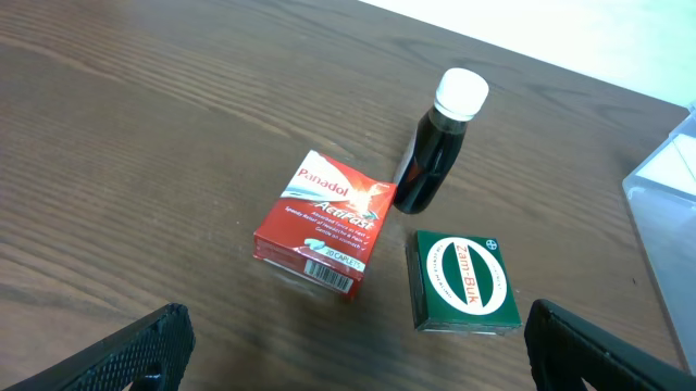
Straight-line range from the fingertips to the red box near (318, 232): 13.0 cm.
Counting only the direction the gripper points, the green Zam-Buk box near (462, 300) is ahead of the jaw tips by 9.8 cm.
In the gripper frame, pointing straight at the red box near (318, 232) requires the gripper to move down.
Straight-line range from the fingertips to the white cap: 17.5 cm.
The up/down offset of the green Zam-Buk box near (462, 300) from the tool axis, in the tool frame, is 8.3 cm down.
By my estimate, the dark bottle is 24.1 cm from the camera.
